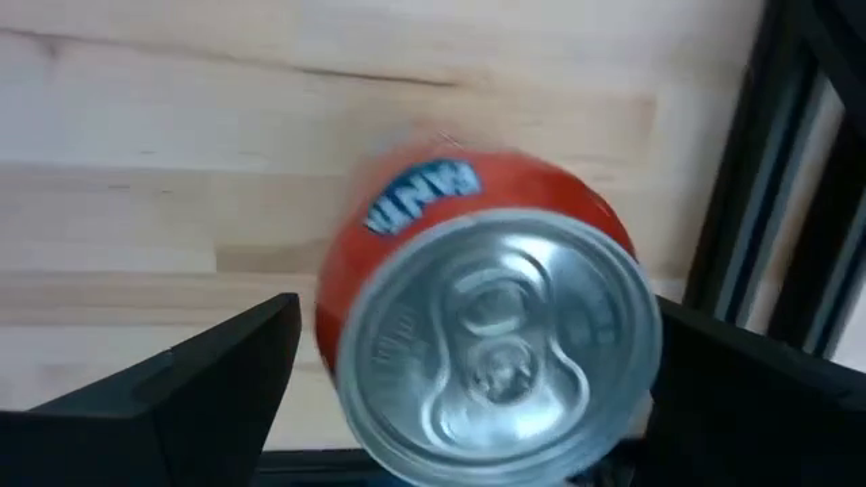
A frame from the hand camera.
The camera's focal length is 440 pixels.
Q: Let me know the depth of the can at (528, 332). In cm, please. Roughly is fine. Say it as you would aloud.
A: eight centimetres
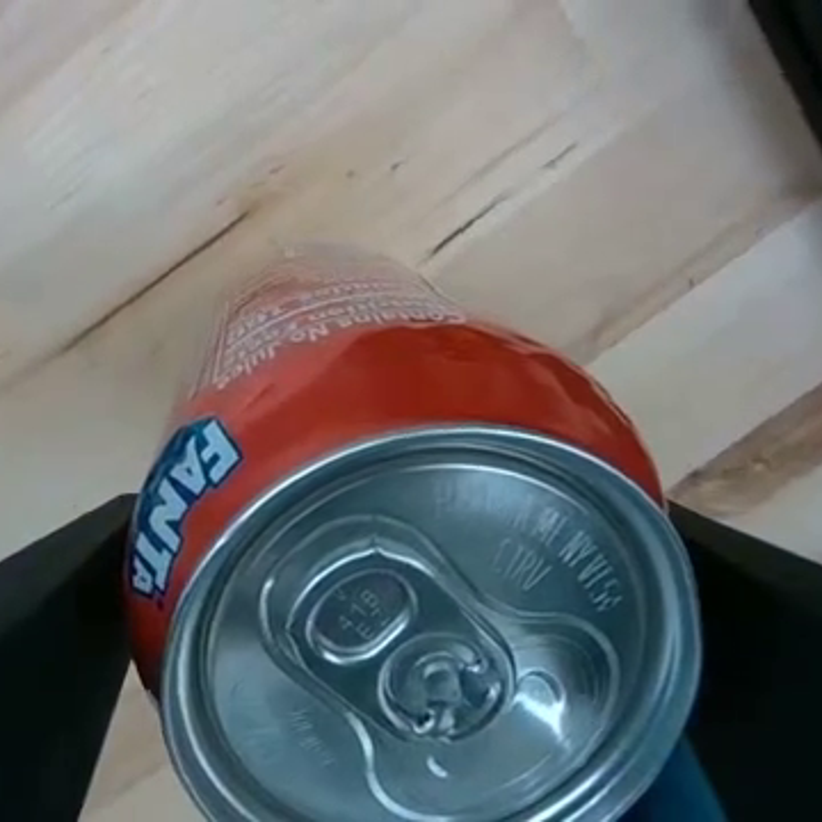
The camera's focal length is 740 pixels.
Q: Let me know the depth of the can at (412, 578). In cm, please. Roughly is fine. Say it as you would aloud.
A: seven centimetres
